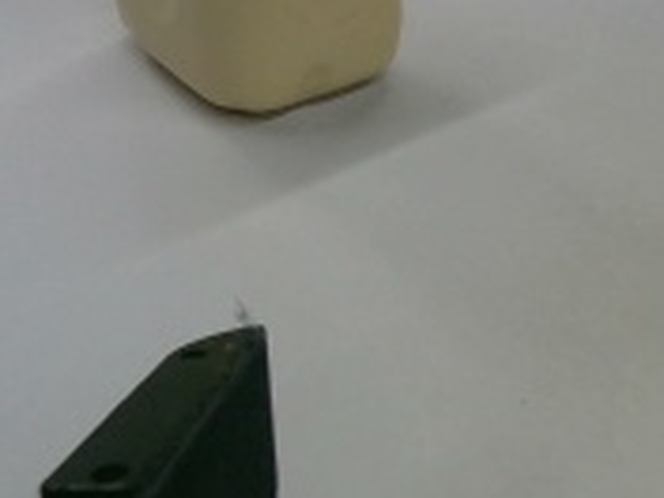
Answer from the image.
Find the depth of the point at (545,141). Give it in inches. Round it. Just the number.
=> 12
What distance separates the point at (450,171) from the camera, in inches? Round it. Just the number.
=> 11
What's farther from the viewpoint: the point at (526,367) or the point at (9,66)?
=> point at (9,66)
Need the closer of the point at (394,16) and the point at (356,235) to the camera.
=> point at (356,235)
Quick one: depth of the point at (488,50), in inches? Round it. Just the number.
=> 14
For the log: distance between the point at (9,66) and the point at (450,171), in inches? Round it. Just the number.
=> 6
